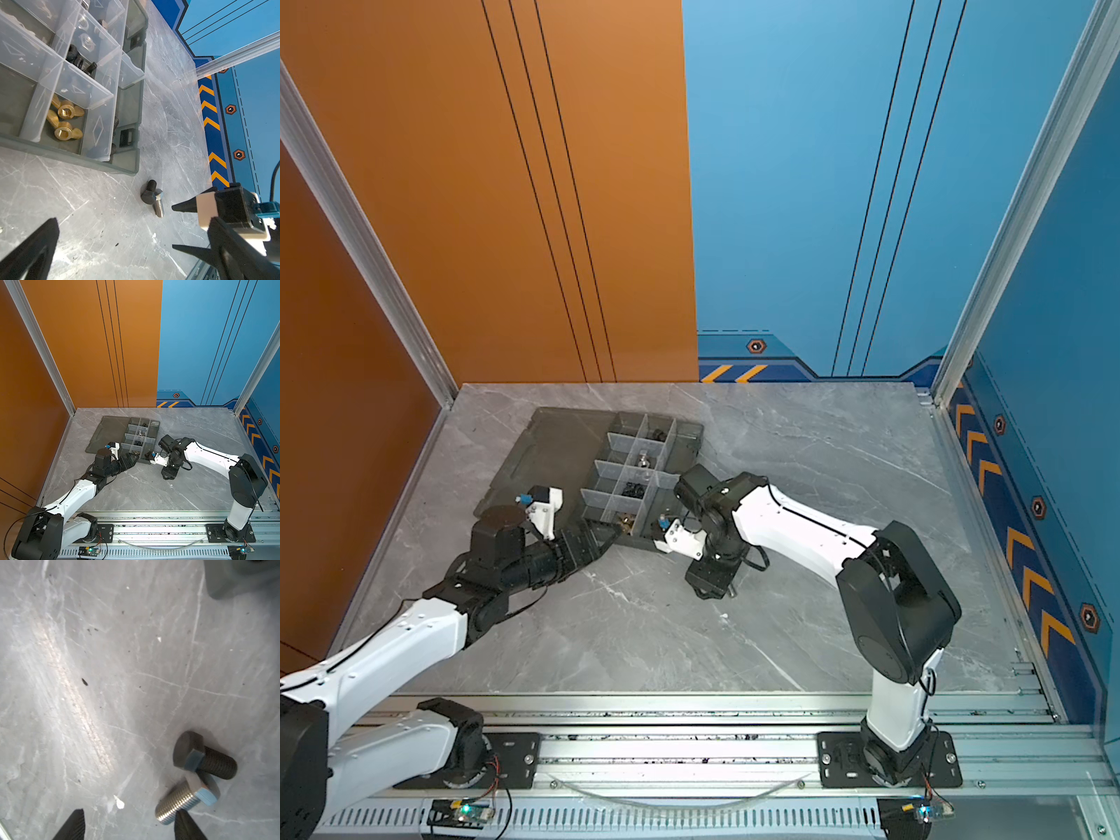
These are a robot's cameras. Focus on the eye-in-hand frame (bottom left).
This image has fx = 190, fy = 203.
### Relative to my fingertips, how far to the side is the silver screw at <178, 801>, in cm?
Right 3.8 centimeters.

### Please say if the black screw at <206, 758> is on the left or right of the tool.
Right.

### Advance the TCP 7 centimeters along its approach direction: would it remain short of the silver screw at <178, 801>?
No.

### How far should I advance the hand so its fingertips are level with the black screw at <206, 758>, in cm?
3.4 centimeters.

